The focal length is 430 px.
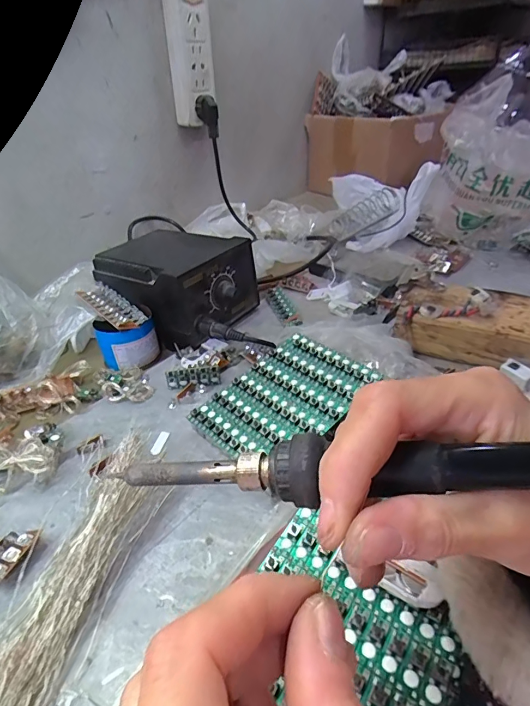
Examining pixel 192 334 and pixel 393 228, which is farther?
pixel 393 228

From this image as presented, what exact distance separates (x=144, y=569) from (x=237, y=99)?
687mm

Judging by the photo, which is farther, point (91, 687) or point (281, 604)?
point (91, 687)

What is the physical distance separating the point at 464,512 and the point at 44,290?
0.533 metres

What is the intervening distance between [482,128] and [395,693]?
61.4 cm

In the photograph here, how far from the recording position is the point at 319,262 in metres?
0.581

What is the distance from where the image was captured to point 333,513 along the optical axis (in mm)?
116

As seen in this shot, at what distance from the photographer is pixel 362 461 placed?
117 mm

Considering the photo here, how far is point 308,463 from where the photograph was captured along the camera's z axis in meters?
0.130

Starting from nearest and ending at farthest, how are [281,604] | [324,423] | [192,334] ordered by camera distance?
[281,604], [324,423], [192,334]

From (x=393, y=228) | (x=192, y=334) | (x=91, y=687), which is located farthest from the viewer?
(x=393, y=228)

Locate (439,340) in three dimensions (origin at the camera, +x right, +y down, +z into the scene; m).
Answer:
(0.164, -0.012, 0.401)

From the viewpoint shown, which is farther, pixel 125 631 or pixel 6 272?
pixel 6 272

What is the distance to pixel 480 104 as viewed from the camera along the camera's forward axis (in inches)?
22.93

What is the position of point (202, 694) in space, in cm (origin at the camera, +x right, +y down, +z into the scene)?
(-1.2, 6.3, 7.9)

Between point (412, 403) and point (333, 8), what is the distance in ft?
2.767

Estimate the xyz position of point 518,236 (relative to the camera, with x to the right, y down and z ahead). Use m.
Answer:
(0.352, -0.162, 0.593)

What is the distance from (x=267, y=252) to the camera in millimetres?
546

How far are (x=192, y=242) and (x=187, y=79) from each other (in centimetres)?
26.3

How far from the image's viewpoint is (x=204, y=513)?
0.931 ft

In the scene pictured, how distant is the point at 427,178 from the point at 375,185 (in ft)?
0.241

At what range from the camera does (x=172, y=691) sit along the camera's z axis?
0.078 metres

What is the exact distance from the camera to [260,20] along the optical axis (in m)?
0.632
